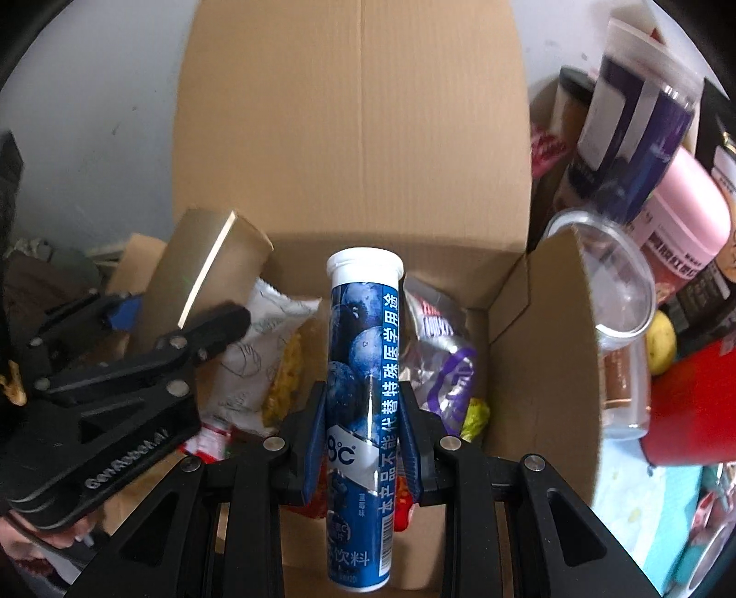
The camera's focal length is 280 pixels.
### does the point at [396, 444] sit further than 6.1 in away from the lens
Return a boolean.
false

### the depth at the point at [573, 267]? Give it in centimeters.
Estimated at 9.1 cm.

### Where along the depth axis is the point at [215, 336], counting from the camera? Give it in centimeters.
10.9 cm.

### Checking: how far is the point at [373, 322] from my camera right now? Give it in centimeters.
About 10.3 cm from the camera.

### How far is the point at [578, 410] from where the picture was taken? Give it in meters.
Approximately 0.077 m.

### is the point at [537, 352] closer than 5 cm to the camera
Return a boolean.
false

